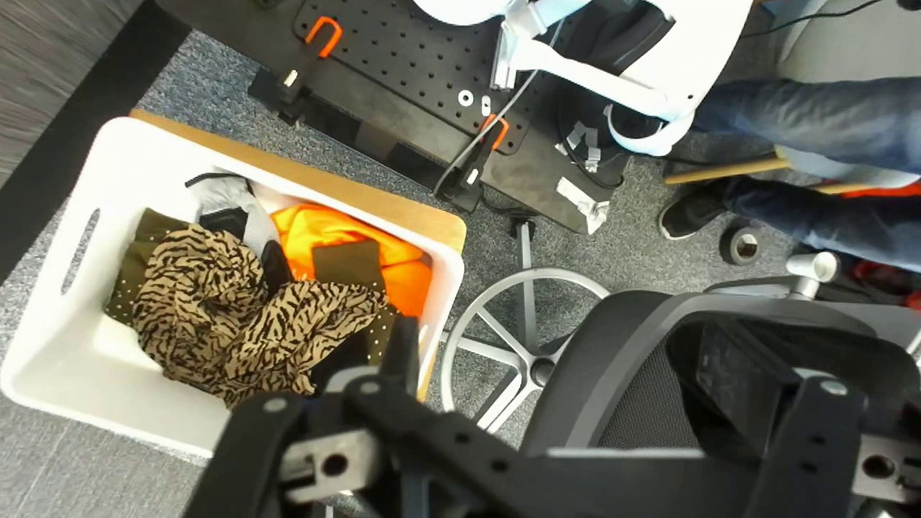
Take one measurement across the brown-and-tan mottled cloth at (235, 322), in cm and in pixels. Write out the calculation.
True size ≈ 22.0 cm
Endpoints: (142, 285), (323, 357)
Size in the image = sqrt((323 - 142)^2 + (357 - 285)^2) = 195 px
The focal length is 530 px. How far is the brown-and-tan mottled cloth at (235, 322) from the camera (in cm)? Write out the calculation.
Distance from the camera = focal length * true size / size in the image = 530 * 22.0 / 195 = 59.8 cm
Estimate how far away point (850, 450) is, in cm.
8.8
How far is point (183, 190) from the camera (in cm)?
63.8
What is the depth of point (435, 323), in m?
0.61
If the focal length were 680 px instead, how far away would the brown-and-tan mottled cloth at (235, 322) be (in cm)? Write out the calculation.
Distance from the camera = focal length * true size / size in the image = 680 * 22.0 / 195 = 76.7 cm
